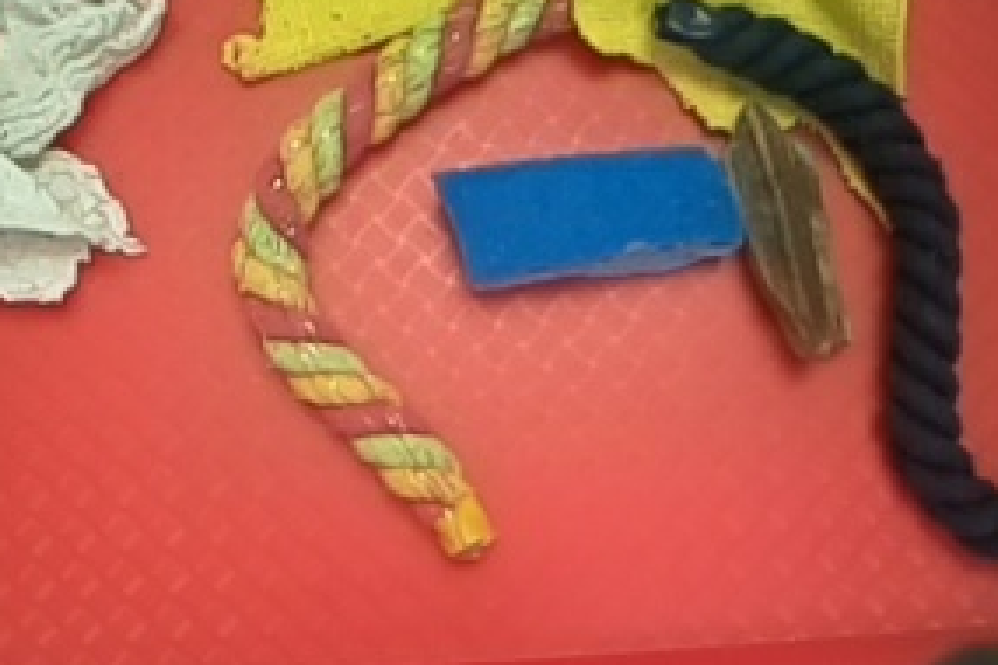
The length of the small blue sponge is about 6.8 centimetres.
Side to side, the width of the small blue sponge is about 2.9 centimetres.
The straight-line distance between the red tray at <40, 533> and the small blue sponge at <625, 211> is 16.6 centimetres.
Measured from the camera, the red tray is 28.9 centimetres away.
